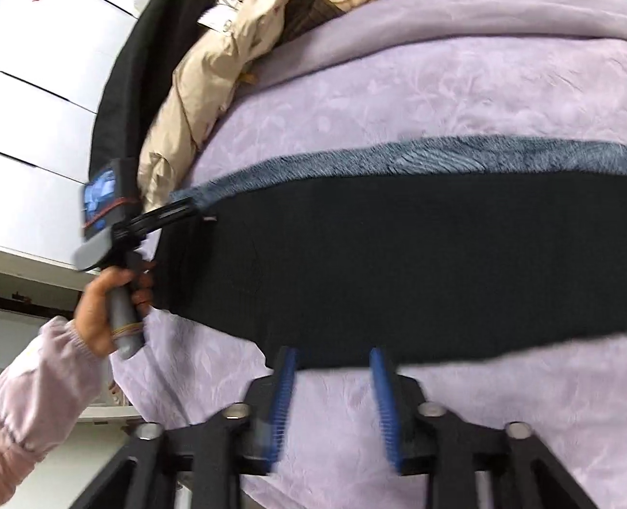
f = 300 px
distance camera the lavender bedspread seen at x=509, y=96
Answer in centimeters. About 24.3 centimeters.
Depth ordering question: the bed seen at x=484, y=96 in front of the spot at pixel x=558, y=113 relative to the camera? Nope.
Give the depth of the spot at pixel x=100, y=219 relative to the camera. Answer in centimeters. About 34.7 centimeters.
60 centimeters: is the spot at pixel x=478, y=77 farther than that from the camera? Nope.
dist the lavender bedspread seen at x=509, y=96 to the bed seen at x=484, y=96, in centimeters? About 2.9 centimeters.
